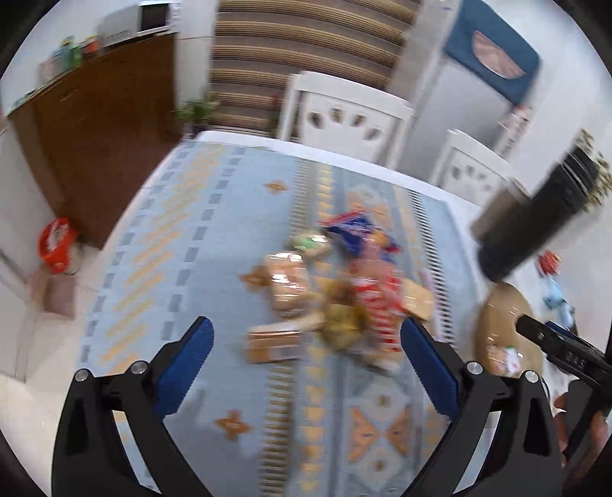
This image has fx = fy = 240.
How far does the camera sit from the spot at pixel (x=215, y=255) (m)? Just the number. 0.334
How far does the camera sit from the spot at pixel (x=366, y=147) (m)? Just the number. 0.654
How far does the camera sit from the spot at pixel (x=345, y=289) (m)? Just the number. 0.292
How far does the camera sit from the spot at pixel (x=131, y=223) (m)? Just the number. 0.325
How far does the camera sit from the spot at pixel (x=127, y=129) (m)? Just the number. 0.921
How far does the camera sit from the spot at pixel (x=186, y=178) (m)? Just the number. 0.408
